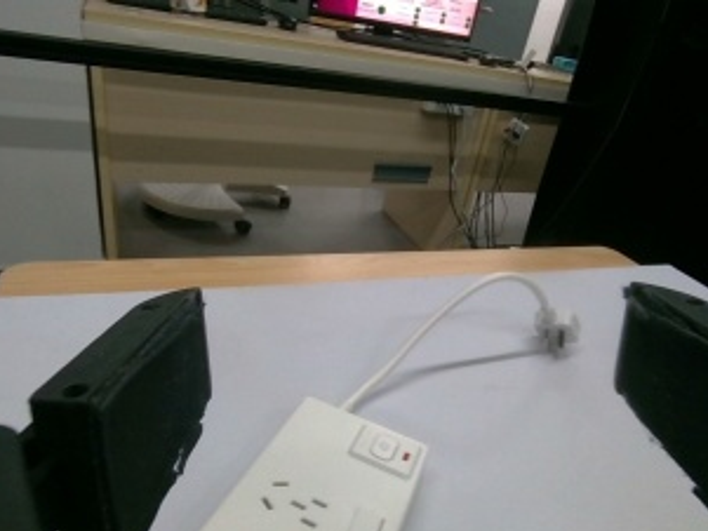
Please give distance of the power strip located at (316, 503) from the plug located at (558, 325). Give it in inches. 11.2 in
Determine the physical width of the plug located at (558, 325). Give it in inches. 1.4 in
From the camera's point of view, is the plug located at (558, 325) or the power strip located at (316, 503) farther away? The plug
